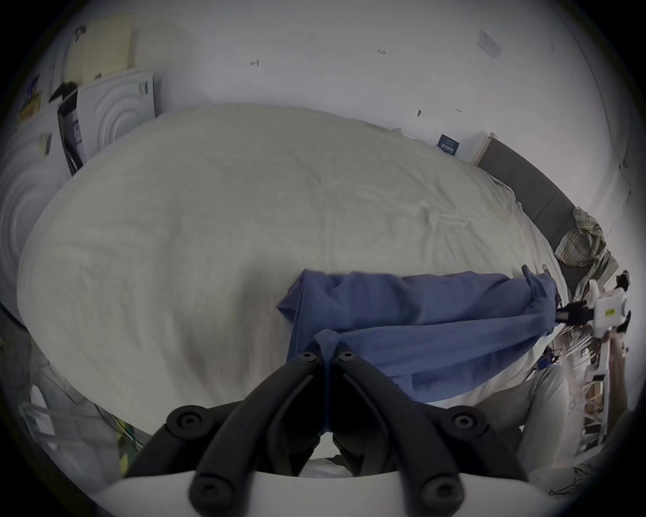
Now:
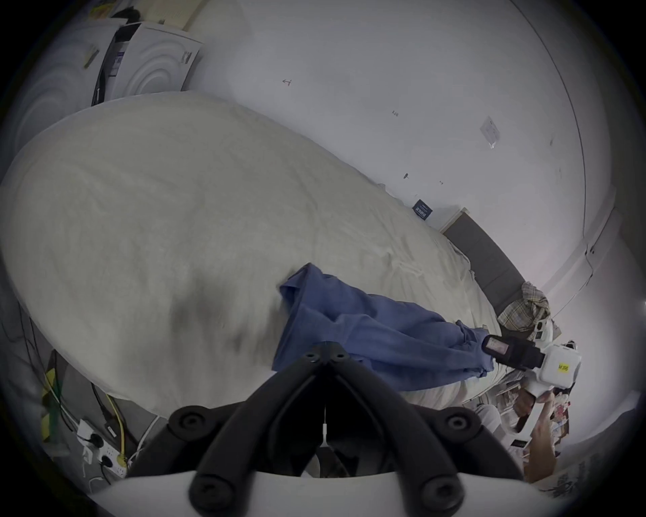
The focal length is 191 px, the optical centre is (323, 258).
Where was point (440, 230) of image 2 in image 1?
[473, 162]
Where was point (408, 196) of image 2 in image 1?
[429, 133]
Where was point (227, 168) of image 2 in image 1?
[205, 176]
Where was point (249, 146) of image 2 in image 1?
[229, 142]
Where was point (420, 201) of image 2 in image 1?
[443, 136]
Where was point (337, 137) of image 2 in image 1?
[331, 96]
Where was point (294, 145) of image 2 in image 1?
[284, 120]
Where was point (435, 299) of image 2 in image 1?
[490, 249]
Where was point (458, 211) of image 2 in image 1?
[486, 138]
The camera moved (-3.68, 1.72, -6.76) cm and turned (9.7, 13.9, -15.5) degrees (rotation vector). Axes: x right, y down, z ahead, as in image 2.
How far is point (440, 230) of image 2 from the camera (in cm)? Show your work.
Match in image 1: (473, 162)
Lens distortion: too large to triangulate
Estimated depth: about 143.2 cm
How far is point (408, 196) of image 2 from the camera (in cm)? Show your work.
Match in image 1: (429, 133)
Lens distortion: too large to triangulate
Estimated depth: about 128.9 cm
